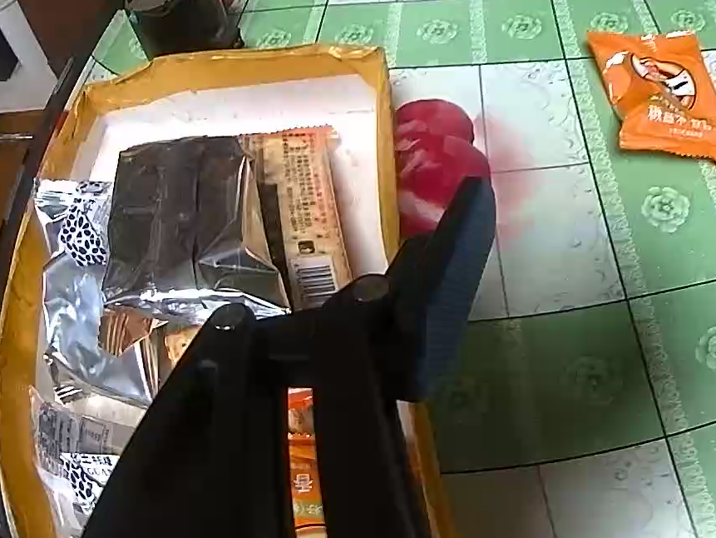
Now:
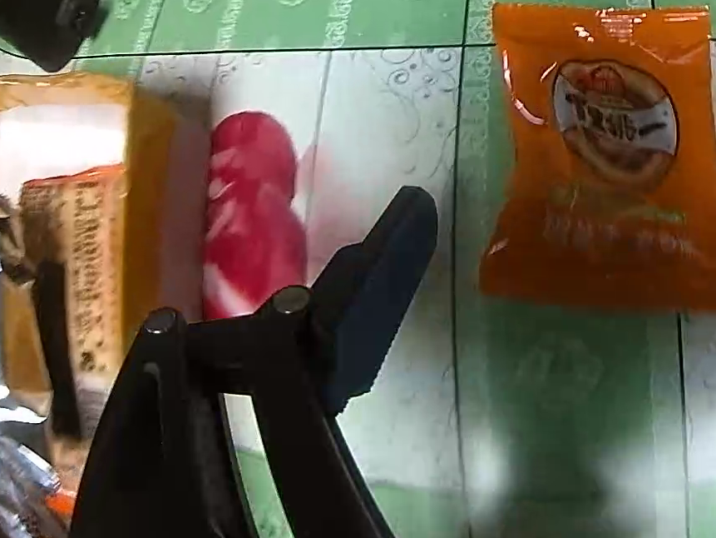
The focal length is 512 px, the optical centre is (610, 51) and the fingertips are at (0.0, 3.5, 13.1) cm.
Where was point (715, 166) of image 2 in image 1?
out of view
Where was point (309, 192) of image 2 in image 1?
[484, 137]
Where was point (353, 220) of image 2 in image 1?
[520, 146]
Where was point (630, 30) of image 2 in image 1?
[659, 45]
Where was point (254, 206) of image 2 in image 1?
[442, 149]
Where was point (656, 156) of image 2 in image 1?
[685, 97]
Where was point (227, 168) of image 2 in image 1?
[412, 132]
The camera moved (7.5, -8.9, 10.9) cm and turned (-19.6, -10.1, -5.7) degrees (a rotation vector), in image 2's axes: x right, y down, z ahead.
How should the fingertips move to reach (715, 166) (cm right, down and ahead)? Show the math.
Match in image 1: out of view, so can't triangulate
Depth: about 14.0 cm
Right of the camera = (x - centre x) * depth / focal length = (715 - 610) * 14.0 / 512 = 2.9 cm
Down from the camera = (y - centre y) * depth / focal length = (166 - 51) * 14.0 / 512 = 3.1 cm
From the fingertips = (right, down, depth) - fingertips = (2.9, 3.1, 14.0) - (0.0, 3.5, 13.1) = (2.9, -0.4, 0.9) cm
Between the fingers? maybe
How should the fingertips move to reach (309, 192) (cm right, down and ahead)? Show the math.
Match in image 1: (484, 137)
Lens distortion: too large to triangulate
Depth: about 13.2 cm
Right of the camera: about -9.2 cm
Down from the camera: about 4.3 cm
From the fingertips = (right, down, depth) - fingertips = (-9.2, 4.3, 13.2) - (0.0, 3.5, 13.1) = (-9.2, 0.8, 0.1) cm
Between the fingers? no
